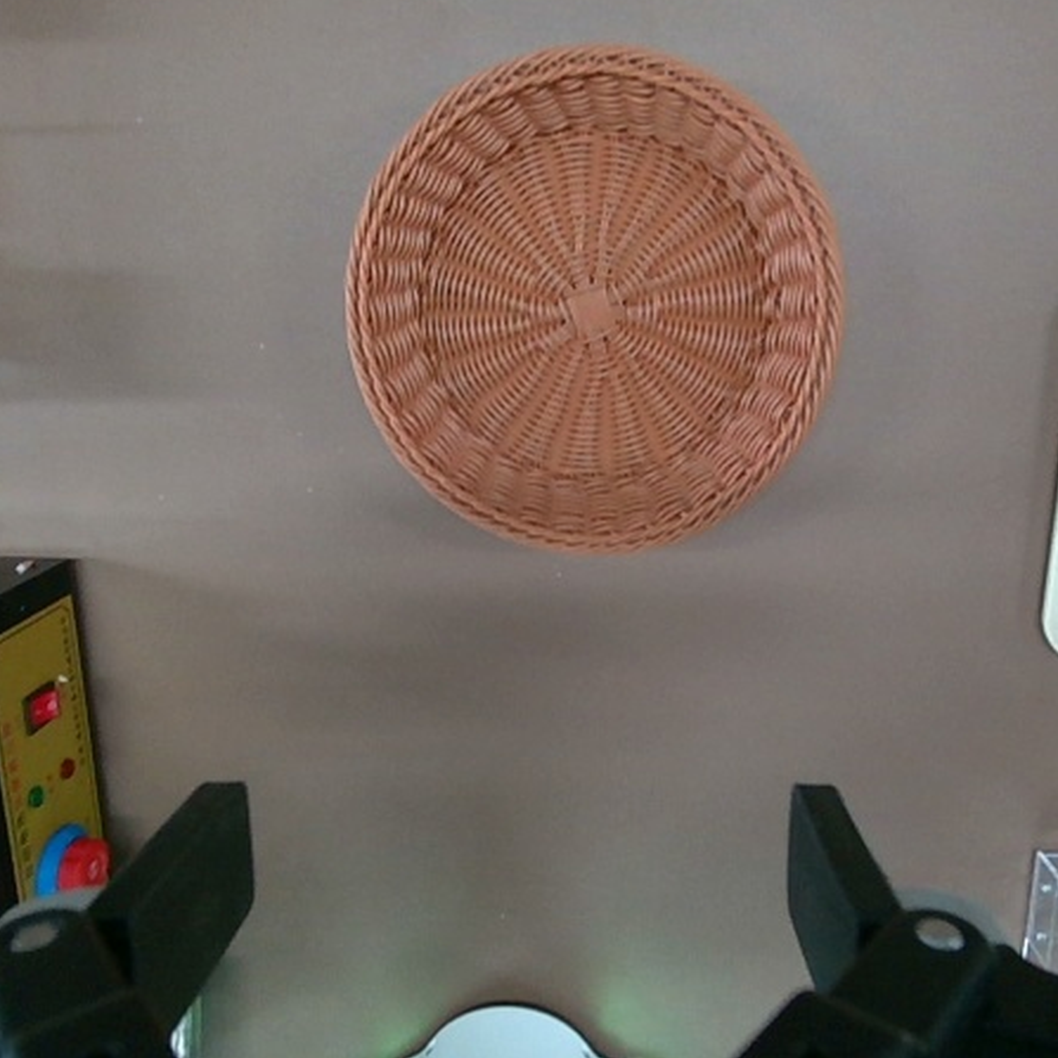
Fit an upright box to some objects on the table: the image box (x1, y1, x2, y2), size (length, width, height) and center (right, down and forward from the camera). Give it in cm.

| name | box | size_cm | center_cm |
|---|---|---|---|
| round wicker basket | [348, 45, 843, 551] | [28.6, 28.5, 4.9] | [3.9, -13.4, 56.3] |

